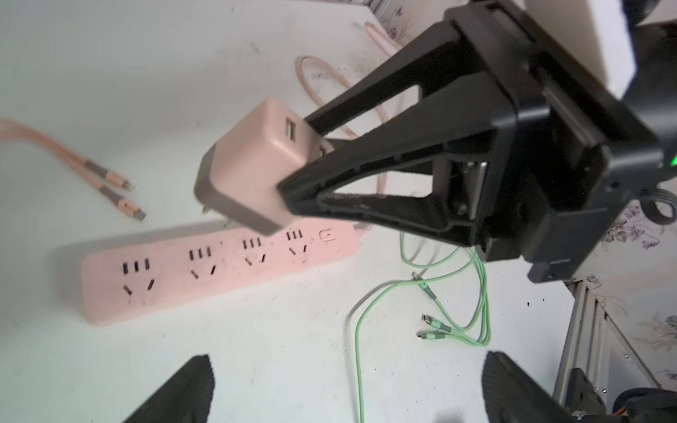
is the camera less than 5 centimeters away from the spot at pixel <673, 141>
No
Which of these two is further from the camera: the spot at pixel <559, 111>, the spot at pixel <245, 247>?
spot at pixel <245, 247>
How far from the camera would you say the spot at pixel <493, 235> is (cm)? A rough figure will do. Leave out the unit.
12
